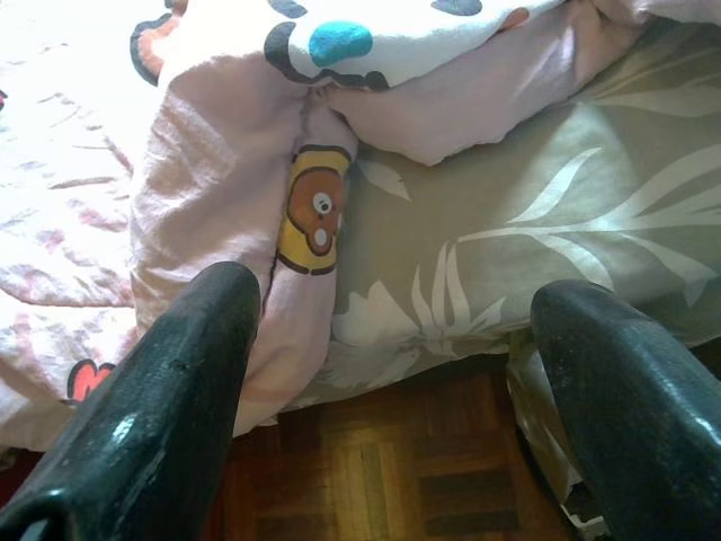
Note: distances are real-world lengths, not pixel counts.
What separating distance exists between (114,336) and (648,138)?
34.5cm

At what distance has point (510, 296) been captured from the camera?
0.273 metres

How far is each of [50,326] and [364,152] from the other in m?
0.241

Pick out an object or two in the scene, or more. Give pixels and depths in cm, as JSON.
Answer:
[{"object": "wooden parquet floor", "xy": [383, 473], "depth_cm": 65.0}]

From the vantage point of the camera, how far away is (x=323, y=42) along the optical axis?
0.203 metres

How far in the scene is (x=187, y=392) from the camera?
61mm

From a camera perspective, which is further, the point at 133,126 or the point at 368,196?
the point at 133,126

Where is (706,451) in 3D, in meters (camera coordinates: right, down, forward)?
(0.042, 0.022, 0.054)

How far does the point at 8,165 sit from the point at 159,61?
0.142 metres

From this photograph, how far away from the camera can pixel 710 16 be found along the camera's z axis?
7.68 inches

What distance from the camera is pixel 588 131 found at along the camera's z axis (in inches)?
10.20

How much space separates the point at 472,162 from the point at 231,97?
14.1cm

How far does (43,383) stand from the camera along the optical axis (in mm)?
302

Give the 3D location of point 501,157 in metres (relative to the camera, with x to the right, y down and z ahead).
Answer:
(0.084, -0.067, 0.265)

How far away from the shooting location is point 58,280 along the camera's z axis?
309mm

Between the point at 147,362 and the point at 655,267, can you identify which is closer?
the point at 147,362

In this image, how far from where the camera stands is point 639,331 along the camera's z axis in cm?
7.1
